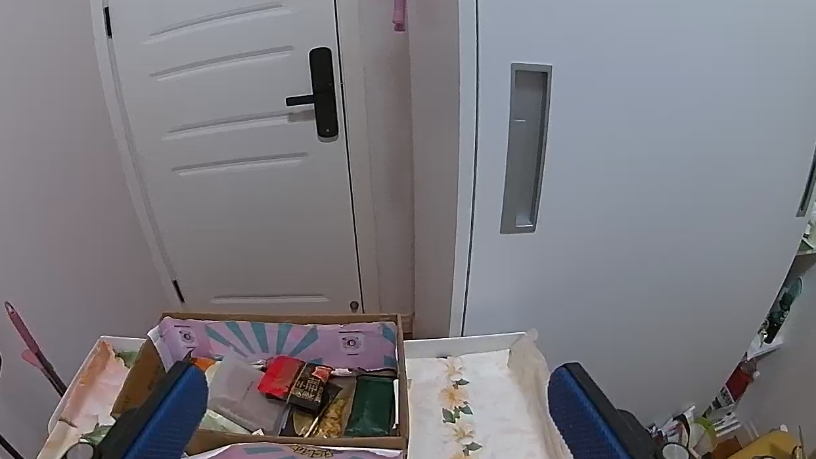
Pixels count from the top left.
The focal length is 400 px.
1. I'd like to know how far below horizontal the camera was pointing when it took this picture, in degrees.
30
